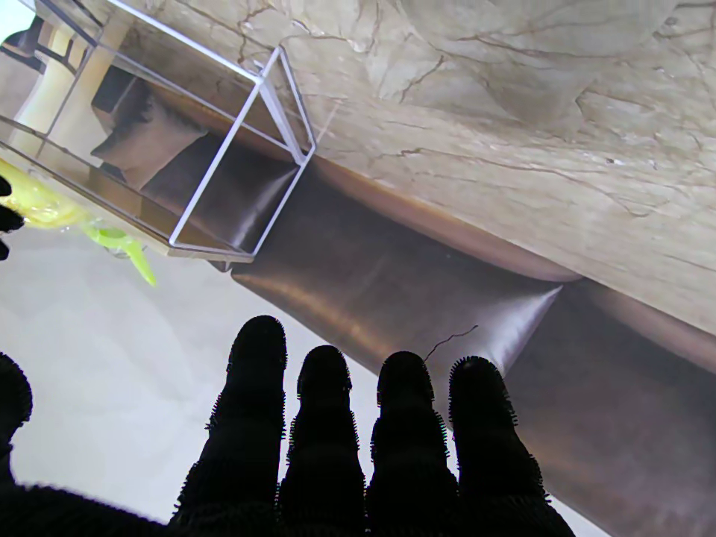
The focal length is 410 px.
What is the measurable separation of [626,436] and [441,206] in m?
0.305

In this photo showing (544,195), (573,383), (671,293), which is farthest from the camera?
(573,383)

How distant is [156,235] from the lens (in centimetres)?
33.5

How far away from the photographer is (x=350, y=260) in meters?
0.537

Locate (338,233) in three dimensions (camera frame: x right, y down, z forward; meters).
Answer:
(-0.028, -0.047, 0.551)

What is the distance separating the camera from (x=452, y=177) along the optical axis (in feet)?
1.275

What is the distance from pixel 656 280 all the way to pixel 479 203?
0.162m

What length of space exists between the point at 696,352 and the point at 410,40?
0.415 metres

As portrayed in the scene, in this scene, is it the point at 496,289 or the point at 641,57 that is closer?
the point at 641,57

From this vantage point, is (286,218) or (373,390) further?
(286,218)

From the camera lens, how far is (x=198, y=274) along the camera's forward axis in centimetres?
59.6

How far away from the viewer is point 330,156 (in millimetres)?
561

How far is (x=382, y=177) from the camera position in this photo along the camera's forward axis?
524 mm

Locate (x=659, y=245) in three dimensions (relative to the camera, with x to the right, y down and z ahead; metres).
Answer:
(0.207, -0.016, 0.294)

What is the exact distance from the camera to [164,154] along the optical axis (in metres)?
0.706

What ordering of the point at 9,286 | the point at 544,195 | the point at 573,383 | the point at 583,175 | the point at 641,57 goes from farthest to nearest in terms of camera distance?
the point at 9,286 > the point at 573,383 > the point at 544,195 > the point at 583,175 > the point at 641,57

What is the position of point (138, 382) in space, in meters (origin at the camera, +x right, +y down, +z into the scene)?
(-0.326, 0.170, 0.577)

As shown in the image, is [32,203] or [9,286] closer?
[32,203]

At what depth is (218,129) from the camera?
67.7 centimetres

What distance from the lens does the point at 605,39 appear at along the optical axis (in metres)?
0.156

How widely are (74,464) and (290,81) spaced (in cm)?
63.0

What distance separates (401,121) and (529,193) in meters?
0.114
